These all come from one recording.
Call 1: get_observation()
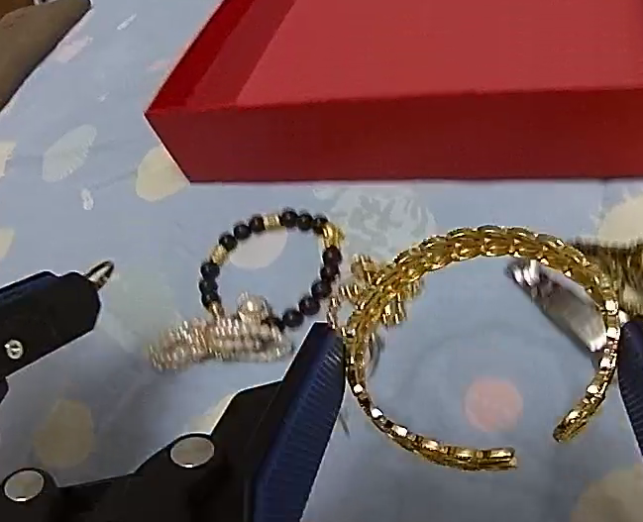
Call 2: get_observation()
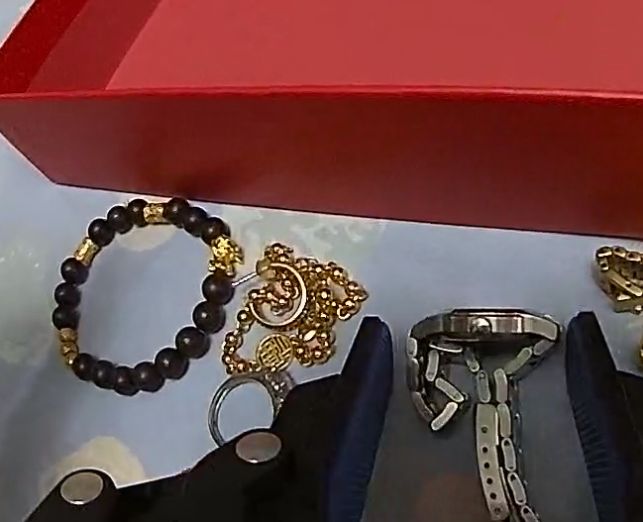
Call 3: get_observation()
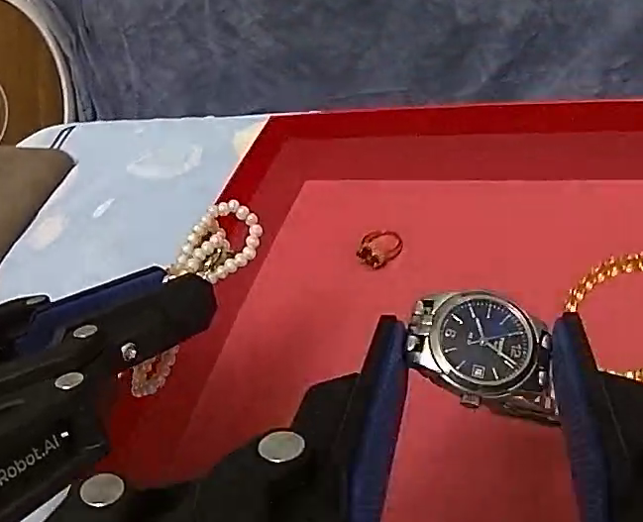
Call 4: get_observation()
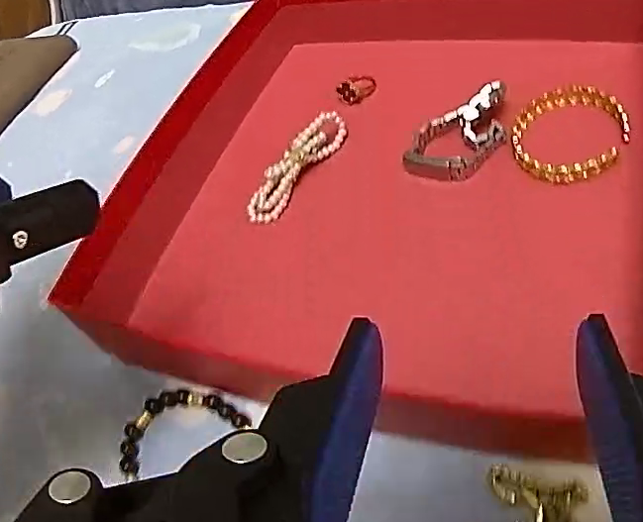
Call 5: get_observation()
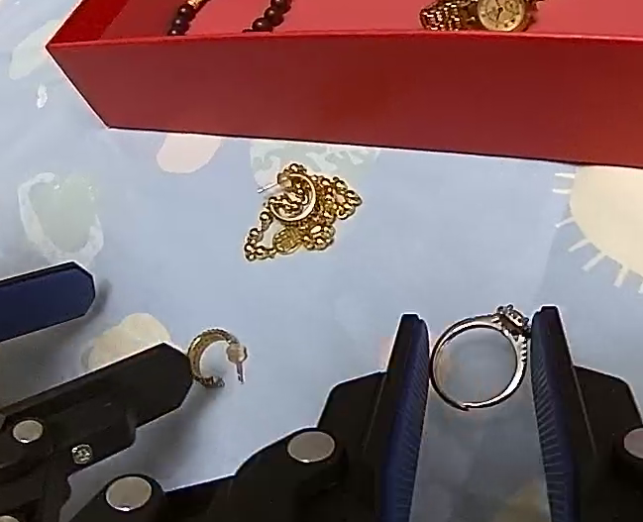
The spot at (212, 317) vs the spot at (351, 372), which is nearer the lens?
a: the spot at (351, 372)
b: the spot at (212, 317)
a
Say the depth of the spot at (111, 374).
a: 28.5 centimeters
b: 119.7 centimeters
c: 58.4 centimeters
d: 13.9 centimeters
d
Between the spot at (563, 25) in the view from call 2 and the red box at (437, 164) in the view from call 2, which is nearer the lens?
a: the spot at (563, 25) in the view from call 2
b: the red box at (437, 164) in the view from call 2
b
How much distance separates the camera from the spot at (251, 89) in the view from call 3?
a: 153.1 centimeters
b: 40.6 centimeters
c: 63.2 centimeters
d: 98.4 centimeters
d
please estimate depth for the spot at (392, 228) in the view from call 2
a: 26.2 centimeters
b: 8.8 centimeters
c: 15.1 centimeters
c
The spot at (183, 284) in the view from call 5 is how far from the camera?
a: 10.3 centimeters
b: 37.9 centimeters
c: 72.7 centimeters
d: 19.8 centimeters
d
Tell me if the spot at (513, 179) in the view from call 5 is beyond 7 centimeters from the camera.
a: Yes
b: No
a
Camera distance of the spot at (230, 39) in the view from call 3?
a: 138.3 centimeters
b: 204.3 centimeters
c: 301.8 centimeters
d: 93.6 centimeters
d
